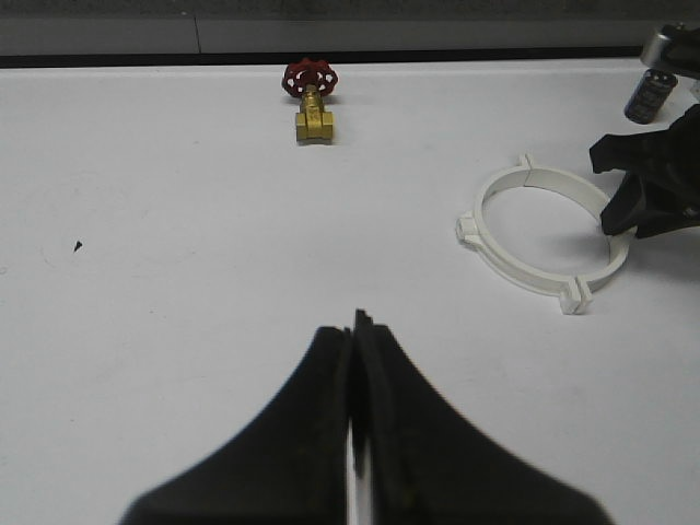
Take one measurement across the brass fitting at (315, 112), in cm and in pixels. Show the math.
True span ≈ 2.7 cm
Opposite edges: (300, 112), (329, 112)
Span in pixels = 329 − 300 = 29 px
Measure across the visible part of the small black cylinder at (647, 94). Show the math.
True span ≈ 2.9 cm
Opposite edges: (636, 88), (662, 103)
Span in pixels = √((662 − 636)² + (103 − 88)²) = 30 px
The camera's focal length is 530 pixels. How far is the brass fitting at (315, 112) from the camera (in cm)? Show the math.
Distance = focal length × true span ÷ span in pixels = 530 × 2.7 ÷ 29 = 49.3 cm
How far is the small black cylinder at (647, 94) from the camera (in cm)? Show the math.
Distance = focal length × true span ÷ span in pixels = 530 × 2.9 ÷ 30 = 51.2 cm
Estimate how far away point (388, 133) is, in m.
0.51
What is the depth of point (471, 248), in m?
0.43
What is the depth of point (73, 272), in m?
0.39
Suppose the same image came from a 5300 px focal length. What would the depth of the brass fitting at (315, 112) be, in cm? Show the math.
Distance = focal length × true span ÷ span in pixels = 5300 × 2.7 ÷ 29 = 493.4 cm
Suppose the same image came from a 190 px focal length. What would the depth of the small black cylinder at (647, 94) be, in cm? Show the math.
Distance = focal length × true span ÷ span in pixels = 190 × 2.9 ÷ 30 = 18.4 cm
